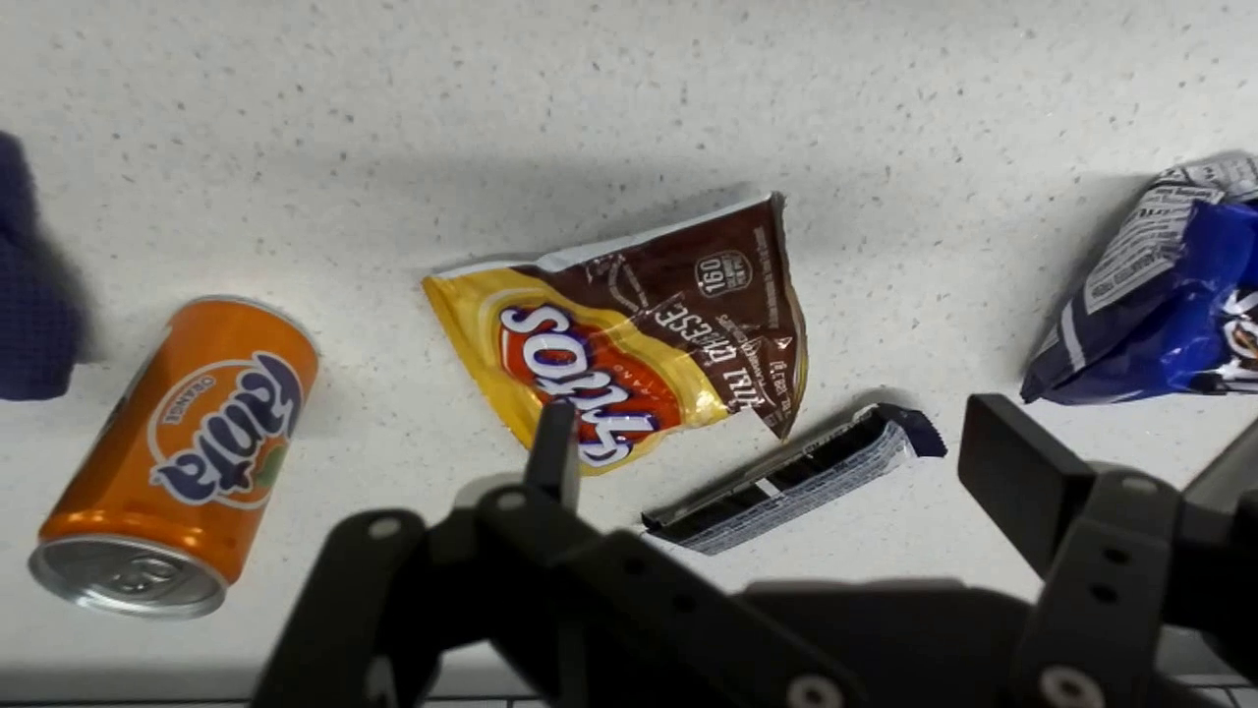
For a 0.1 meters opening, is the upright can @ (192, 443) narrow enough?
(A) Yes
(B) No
(A)
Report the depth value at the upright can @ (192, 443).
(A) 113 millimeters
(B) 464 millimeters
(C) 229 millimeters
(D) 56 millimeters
(C)
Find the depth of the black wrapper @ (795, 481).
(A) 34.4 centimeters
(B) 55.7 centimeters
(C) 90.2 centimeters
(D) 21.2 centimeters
(A)
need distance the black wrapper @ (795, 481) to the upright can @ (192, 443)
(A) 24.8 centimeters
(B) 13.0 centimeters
(A)
